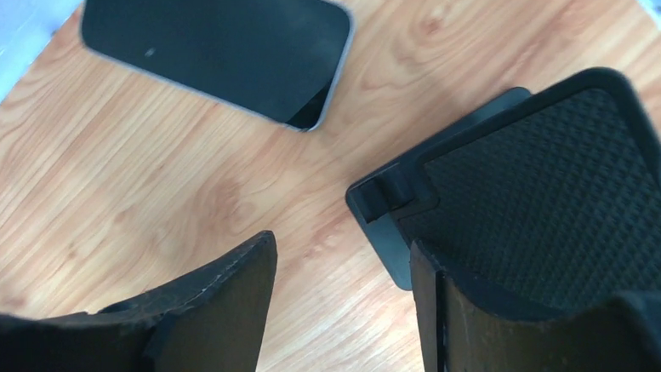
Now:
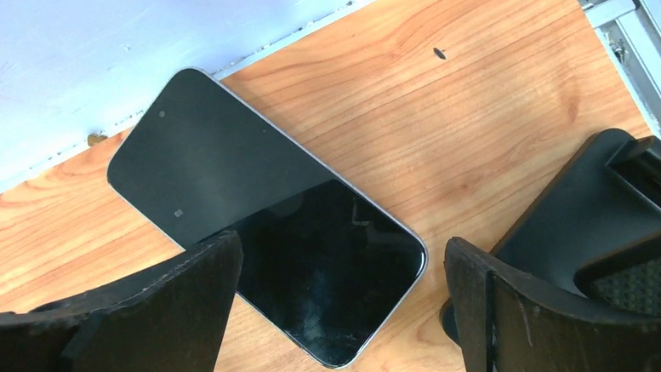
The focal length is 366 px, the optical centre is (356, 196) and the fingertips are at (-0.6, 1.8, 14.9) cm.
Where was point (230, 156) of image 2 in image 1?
out of view
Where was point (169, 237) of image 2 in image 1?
[153, 75]
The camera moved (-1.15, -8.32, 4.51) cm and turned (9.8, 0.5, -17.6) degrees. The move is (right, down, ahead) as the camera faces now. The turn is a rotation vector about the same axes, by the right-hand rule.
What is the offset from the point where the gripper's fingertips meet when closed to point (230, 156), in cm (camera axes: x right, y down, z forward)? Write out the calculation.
In image 1: out of view, so can't triangulate
Estimated depth ≈ 16.7 cm
Right of the camera = (x - centre x) * depth / focal length = (230 - 356) * 16.7 / 366 = -5.7 cm
Down from the camera = (y - centre y) * depth / focal length = (156 - 196) * 16.7 / 366 = -1.8 cm
From the fingertips = (right, down, depth) - fingertips = (-5.7, -1.8, 16.7) - (-0.6, 1.8, 14.9) = (-5.1, -3.6, 1.8) cm
If I closed now, would that point be between the fingertips? no
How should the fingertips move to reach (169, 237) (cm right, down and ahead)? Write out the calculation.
In image 1: (153, 75)
Lens distortion: small
With the camera's turn undone = (153, 75) rotated by (-9.8, -0.5, 17.6) degrees = (194, 88)
Parallax in y = 88 - 237 = -149 px
Pixels from centre = 88 - 196 = -108 px
Depth = (focal length * move down - pixels from centre * move ahead) / parallax = (366 * (-8.32) - (-108) * 4.51) / (-149) = (-3045.12 - (-487.08)) / (-149) = -2558.04 / (-149) = 17.2 cm
Right of the camera = (x - centre x) * depth / focal length = (169 - 356) * 17.2 / 366 = -8.8 cm
Down from the camera = (y - centre y) * depth / focal length = (237 - 196) * 17.2 / 366 = 1.9 cm
From the fingertips = (right, down, depth) - fingertips = (-8.8, 1.9, 17.2) - (-0.6, 1.8, 14.9) = (-8.2, 0.1, 2.3) cm
If I closed now, would that point be between the fingertips? no
